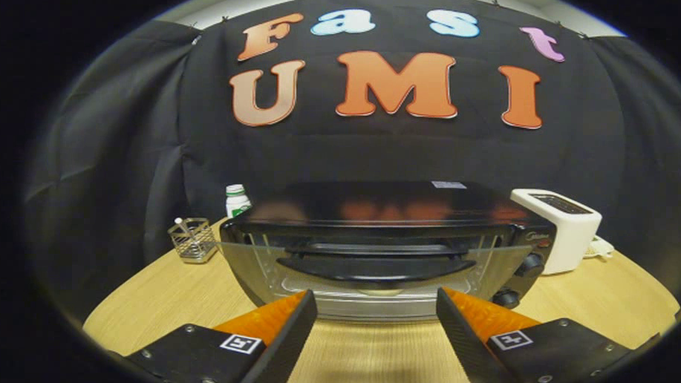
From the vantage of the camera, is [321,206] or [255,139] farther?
[255,139]

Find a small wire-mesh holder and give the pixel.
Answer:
(193, 239)

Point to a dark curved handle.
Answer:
[376,267]

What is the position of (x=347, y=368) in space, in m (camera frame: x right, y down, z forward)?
(-0.002, 0.234, 0.210)

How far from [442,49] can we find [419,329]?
2.577 ft

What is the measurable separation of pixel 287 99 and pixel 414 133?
41.8 centimetres

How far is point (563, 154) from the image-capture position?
0.556 metres

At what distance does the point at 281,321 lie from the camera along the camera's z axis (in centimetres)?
10.8

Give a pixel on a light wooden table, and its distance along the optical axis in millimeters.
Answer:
(369, 371), 202 millimeters

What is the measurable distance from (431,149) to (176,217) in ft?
3.616

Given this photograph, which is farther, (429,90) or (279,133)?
(279,133)

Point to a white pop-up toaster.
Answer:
(563,226)

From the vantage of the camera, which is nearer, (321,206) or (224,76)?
(321,206)

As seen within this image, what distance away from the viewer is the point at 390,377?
0.619ft

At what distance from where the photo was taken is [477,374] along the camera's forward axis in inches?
2.36

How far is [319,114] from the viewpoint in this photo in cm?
71.8

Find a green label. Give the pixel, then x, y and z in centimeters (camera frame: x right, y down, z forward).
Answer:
(237, 200), at (-22.0, 1.9, 48.4)

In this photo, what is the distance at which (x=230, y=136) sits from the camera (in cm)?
83.4

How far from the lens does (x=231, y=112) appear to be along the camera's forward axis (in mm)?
794

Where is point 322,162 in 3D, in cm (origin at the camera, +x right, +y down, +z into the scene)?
(-5.8, -10.7, 77.1)

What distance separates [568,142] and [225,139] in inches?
48.85

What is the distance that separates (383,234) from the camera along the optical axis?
22.5 centimetres
